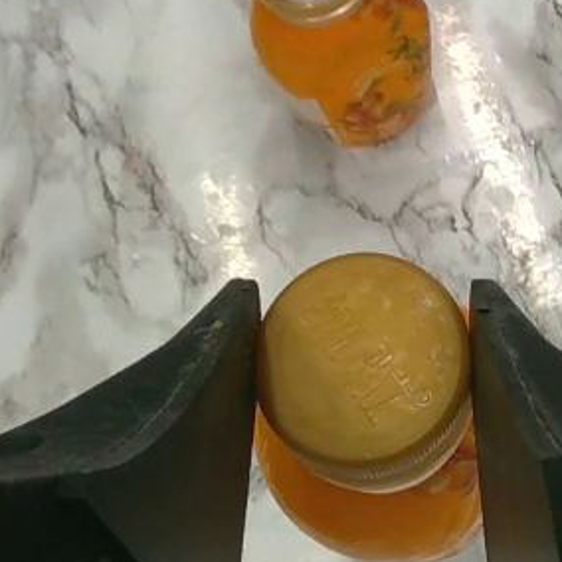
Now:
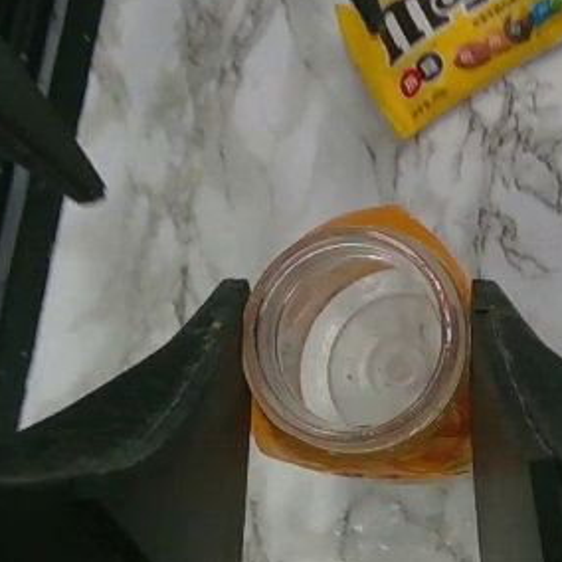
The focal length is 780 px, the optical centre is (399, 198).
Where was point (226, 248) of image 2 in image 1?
[103, 60]
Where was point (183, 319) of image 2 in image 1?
[79, 122]
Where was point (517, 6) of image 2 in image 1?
out of view
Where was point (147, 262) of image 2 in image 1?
[33, 91]
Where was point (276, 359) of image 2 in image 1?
moved
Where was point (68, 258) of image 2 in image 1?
out of view
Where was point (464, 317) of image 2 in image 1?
on the gripper
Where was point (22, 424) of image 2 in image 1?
out of view
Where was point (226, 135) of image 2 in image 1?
out of view
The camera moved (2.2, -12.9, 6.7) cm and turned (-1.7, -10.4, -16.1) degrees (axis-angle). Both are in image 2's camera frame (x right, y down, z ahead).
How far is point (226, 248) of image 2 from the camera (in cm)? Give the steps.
Match in image 1: (103, 60)
Lens distortion: small
Corrected for the turn = (103, 60) rotated by (1.7, 10.4, 16.1) degrees = (303, -12)
Shift in y = -12 − 248 = -260 px
Pixels from centre = -12 − 198 = -210 px
Depth = (focal length × move down − pixels from centre × move ahead) / shift = (780 × (-12.9) − (-210) × 6.7) / (-260) = (-10062 − (-1407)) / (-260) = -8655 / (-260) = 33.3 cm
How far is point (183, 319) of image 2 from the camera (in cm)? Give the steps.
Match in image 1: (79, 122)
Lens distortion: small
Corrected for the turn = (79, 122) rotated by (1.7, 10.4, 16.1) degrees = (266, 41)
Shift in y = 41 − 319 = -278 px
Pixels from centre = 41 − 198 = -157 px
Depth = (focal length × move down − pixels from centre × move ahead) / shift = (780 × (-12.9) − (-157) × 6.7) / (-278) = (-10062 − (-1051.9)) / (-278) = -9010.1 / (-278) = 32.4 cm
